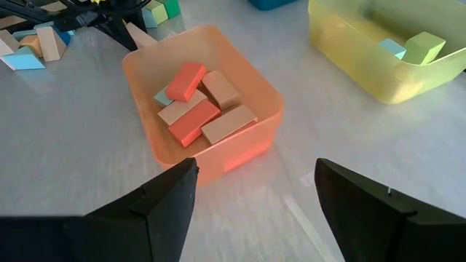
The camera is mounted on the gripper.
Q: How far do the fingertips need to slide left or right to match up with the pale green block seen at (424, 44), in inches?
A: right: 8.9
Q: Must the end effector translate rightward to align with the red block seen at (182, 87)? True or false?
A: False
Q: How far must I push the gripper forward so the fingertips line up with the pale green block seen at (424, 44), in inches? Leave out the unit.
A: 8.5
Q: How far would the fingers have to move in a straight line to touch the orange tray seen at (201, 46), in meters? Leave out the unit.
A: 0.258
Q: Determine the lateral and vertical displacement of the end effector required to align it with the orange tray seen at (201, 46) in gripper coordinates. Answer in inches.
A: left: 2.2 and up: 2.0
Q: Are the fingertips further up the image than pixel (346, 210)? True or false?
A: True
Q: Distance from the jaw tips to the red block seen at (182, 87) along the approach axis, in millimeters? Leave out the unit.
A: 201
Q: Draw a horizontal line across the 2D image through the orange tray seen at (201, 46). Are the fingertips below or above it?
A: Below
